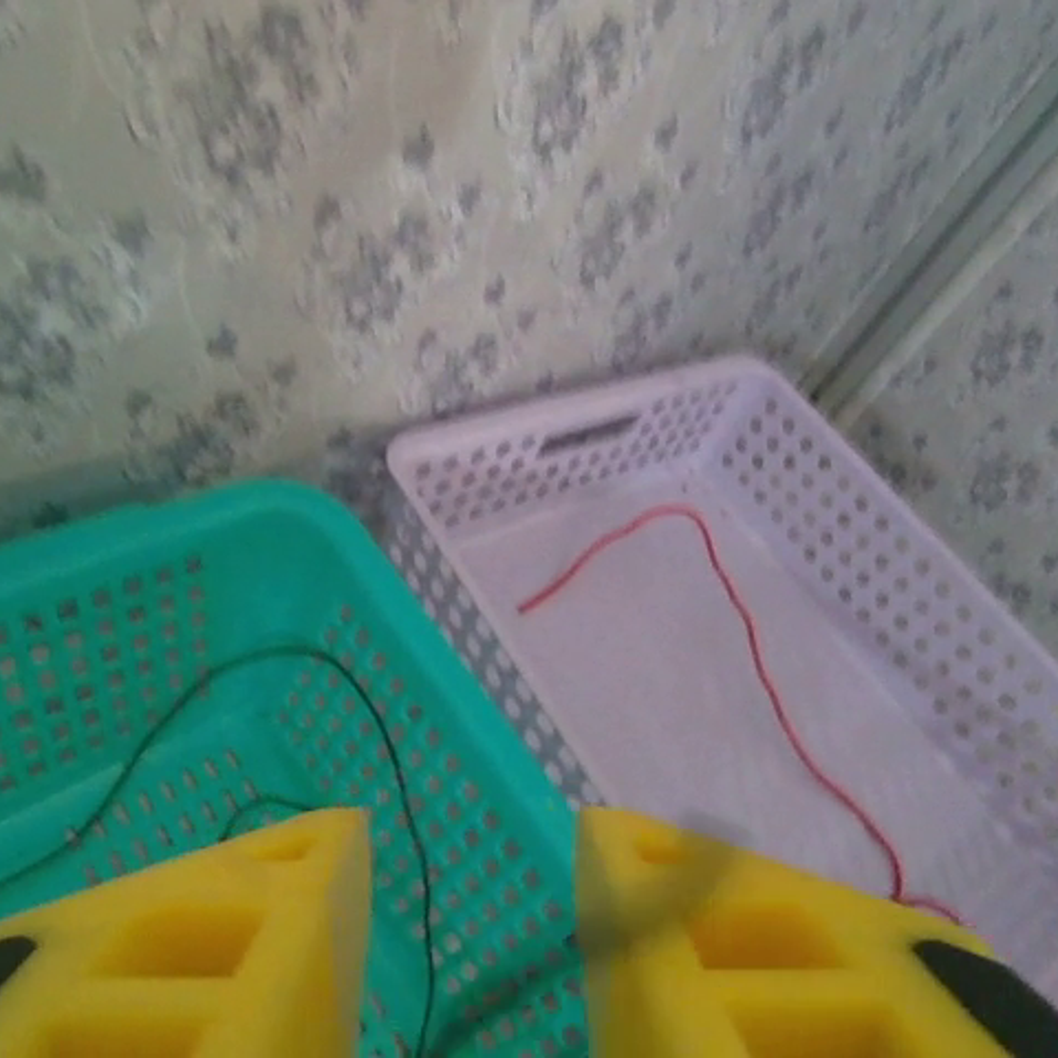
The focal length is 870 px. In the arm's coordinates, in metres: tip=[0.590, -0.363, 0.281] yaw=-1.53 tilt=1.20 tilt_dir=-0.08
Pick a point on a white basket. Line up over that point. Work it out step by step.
White basket: at (1008, 792)
Where the gripper would land: below the image
Offset right in the image ~ 0.347 m
Offset up in the image ~ 0.155 m
Image right, in the arm's axes = (cos(yaw), sin(yaw)) = (cos(-1.53), sin(-1.53)) = (0.041, -0.999)
Image up, in the arm's axes = (-sin(yaw), cos(yaw)) = (0.999, 0.041)
Move = offset right * image right + offset up * image up = 0.347 * (0.041, -0.999) + 0.155 * (0.999, 0.041) = (0.169, -0.340) m
Goal = tip + move = (0.590, -0.363) + (0.169, -0.340) = (0.759, -0.703) m
Distance to move = sqrt(0.169**2 + (-0.340)**2) = 0.380 m
Lined up already (within 0.02 m)? 0.380 >= 0.02, so no
